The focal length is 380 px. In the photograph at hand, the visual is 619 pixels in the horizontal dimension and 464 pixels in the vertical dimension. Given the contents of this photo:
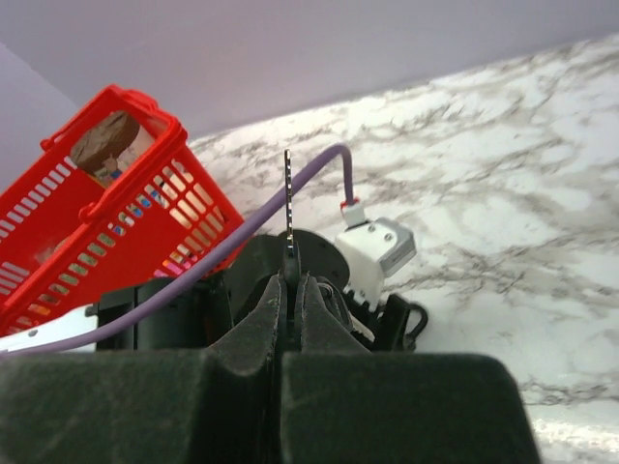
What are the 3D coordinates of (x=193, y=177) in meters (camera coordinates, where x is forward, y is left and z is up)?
(0.502, 0.156, 0.075)

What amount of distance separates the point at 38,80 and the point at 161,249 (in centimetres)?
63.1

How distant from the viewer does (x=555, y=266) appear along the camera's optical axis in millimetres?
407

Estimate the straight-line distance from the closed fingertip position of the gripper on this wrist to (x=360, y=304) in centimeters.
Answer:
19.6

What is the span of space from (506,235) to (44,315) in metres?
0.559

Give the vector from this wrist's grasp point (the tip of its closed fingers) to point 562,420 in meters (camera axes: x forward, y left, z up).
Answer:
(0.187, -0.230, -0.147)

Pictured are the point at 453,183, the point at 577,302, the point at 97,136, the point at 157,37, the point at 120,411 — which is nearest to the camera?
the point at 120,411

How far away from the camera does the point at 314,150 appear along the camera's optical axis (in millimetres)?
695

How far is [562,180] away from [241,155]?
572 mm

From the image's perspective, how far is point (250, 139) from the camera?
810 mm

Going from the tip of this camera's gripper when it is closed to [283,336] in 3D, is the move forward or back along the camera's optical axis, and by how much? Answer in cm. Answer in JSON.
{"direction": "back", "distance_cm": 6.1}

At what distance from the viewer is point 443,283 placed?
453 millimetres

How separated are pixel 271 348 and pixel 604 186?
49.7 centimetres

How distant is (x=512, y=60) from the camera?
0.600 metres

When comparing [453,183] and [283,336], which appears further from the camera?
[453,183]

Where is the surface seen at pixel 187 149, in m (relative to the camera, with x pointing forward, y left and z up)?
(0.475, 0.157, 0.106)

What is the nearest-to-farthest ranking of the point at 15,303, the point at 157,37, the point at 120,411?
the point at 120,411 < the point at 15,303 < the point at 157,37

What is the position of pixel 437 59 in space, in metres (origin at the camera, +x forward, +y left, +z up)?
(0.634, -0.211, 0.294)

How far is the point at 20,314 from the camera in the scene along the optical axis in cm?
42.3

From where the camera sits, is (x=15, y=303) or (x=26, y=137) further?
(x=26, y=137)

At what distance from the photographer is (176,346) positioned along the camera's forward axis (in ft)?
0.804

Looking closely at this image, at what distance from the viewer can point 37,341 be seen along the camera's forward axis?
0.246 metres

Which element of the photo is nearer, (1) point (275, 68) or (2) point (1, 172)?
(1) point (275, 68)

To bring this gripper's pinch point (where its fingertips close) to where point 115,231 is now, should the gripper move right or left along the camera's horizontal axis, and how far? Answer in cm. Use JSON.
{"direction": "left", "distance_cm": 23.8}

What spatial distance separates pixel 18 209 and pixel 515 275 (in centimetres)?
76.9

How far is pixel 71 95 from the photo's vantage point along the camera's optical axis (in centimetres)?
88.1
